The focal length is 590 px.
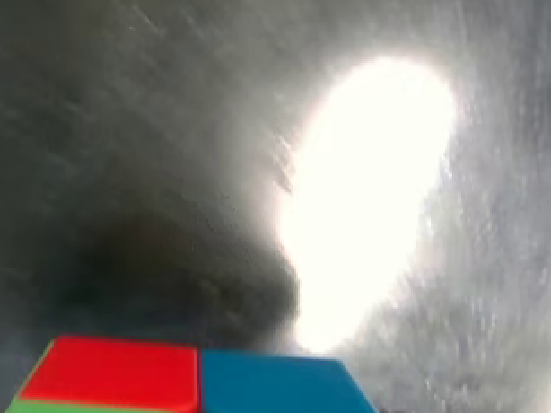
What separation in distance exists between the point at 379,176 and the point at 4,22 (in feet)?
0.290

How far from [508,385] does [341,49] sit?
0.090 metres

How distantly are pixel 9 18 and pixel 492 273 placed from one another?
0.122 meters

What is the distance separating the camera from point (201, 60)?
12.8cm

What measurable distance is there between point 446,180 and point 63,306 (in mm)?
91

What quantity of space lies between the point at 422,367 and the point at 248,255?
5.1cm

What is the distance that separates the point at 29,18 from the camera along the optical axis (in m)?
0.120

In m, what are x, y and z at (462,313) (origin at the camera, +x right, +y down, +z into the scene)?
(0.043, 0.025, 0.148)

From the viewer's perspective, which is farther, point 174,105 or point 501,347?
point 501,347

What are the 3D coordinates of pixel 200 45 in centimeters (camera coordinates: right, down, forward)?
(-1.6, -3.4, 12.7)

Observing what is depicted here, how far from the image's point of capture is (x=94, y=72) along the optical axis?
124mm

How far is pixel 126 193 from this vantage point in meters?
0.129

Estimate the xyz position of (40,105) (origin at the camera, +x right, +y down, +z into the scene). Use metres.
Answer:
(-0.051, -0.022, 0.123)

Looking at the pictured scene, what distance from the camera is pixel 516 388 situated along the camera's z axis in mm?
153

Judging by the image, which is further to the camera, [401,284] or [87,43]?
[401,284]

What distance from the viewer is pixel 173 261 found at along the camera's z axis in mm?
134

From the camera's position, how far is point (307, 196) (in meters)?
0.137

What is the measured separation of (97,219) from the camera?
129mm

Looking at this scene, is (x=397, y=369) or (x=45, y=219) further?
(x=397, y=369)

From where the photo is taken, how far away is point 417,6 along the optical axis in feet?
0.442

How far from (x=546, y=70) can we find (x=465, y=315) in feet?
0.184
